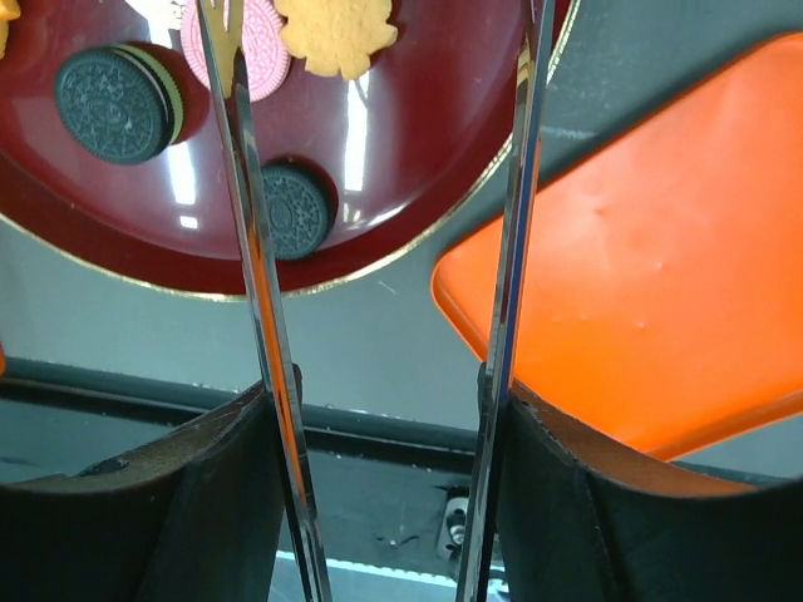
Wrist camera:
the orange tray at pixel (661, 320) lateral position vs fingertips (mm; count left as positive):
-137
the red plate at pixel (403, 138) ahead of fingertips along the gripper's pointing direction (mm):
112
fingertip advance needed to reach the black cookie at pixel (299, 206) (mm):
97
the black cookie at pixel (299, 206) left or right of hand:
left
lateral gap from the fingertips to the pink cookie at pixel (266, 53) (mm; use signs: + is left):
50
